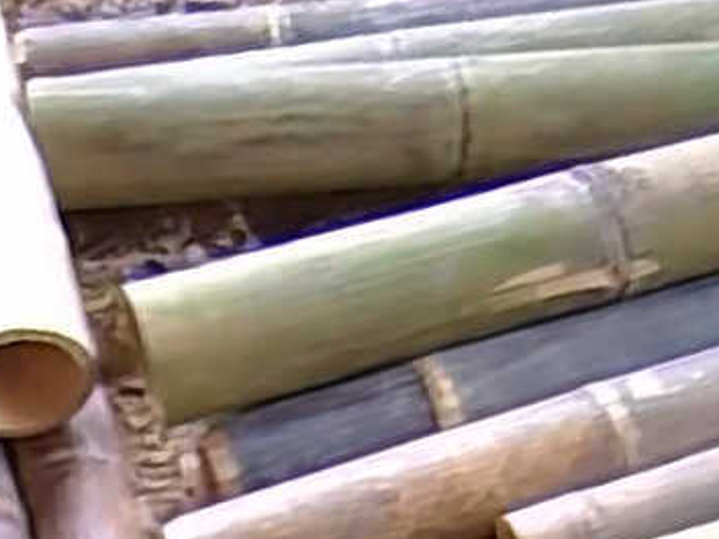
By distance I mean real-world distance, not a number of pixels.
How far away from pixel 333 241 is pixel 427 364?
81mm

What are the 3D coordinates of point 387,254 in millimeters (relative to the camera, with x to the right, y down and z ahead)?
(14, -8, 714)

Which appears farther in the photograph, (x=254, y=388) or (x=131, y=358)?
(x=131, y=358)

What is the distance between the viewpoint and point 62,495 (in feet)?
2.225

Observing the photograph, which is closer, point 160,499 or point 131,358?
point 160,499

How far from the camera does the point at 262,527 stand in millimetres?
645

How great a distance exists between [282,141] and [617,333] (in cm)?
23.0

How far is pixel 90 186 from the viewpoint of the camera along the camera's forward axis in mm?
825

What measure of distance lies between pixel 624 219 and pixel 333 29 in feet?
1.033

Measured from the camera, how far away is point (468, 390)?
2.375 ft

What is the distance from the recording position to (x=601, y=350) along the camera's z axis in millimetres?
749

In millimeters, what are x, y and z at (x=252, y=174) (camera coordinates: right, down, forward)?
(-64, -56, 836)

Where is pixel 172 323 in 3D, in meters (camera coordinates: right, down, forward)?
(-0.092, 0.027, 0.684)

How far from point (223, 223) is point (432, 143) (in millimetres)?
150

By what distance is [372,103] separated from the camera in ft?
2.768

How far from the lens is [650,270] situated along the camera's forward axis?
2.480 feet

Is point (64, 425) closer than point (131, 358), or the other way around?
point (64, 425)

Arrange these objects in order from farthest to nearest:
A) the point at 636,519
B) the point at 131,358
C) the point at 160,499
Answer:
the point at 131,358, the point at 160,499, the point at 636,519

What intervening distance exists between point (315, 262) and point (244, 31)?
30.9 cm

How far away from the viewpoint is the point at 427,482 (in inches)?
26.08

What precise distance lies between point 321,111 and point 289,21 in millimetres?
178

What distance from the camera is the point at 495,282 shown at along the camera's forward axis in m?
0.717

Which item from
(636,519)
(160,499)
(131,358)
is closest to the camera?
(636,519)
